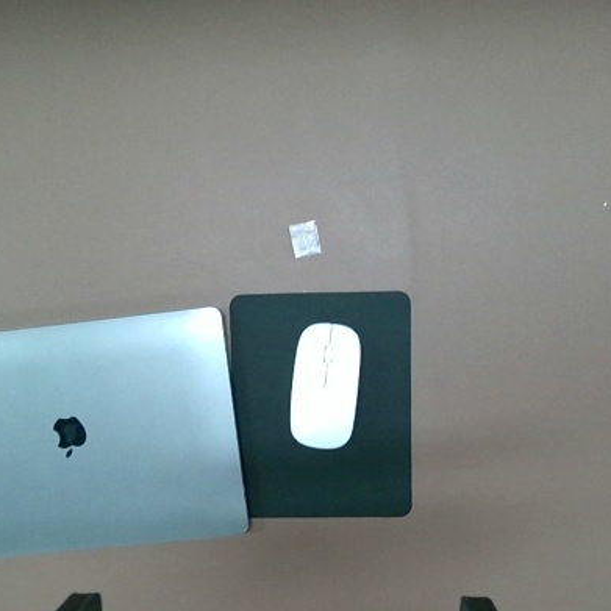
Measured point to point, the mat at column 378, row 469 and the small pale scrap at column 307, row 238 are 8.6 inches apart.
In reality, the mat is 6.2 inches wide.
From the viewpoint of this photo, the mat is 21.9 inches away.
